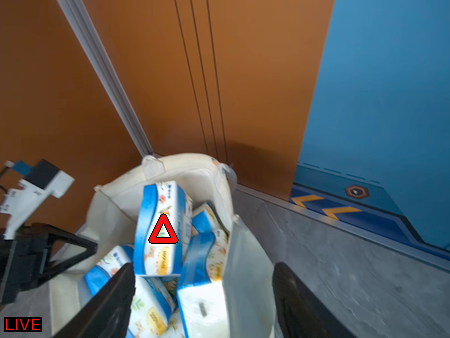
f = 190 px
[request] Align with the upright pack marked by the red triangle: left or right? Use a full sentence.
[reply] Relative to the gripper, the upright pack marked by the red triangle is on the left.
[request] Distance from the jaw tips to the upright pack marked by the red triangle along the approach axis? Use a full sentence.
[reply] The gripper's remaining advance to be level with the upright pack marked by the red triangle is 6.0 inches.
